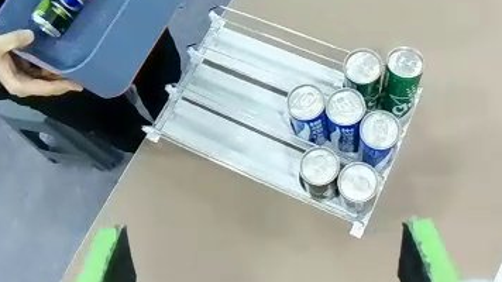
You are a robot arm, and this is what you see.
**Does the Pepsi can at (x=303, y=99) measure less than 0.1 meters from side to side? True or false?**
true

**Along the viewing direction, how far away is the Pepsi can at (x=303, y=99)? Report lengths in metres. Leave out the unit.**
0.663

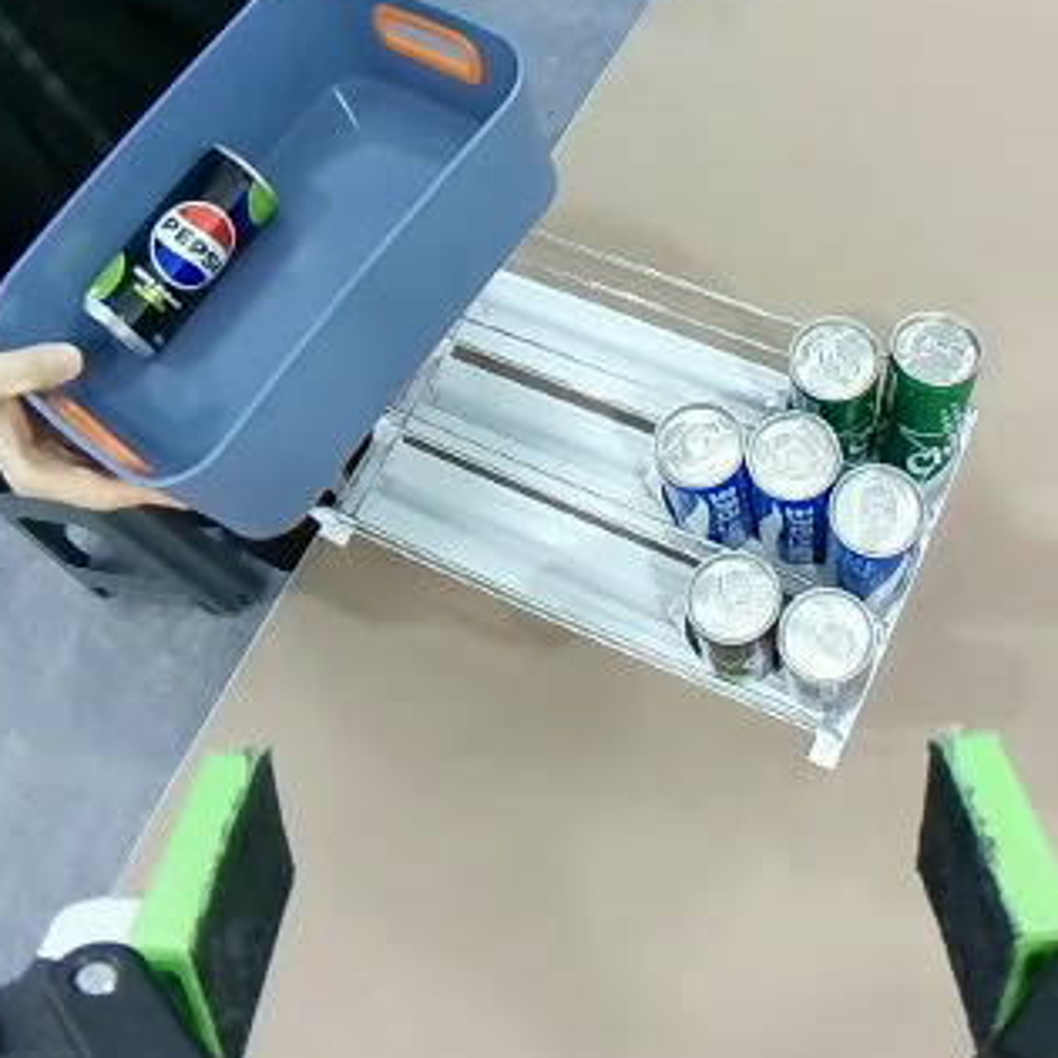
**Along the viewing direction, how far away is the dark can at (x=932, y=364)? Report lengths in metres. Leave out the unit.**
0.650

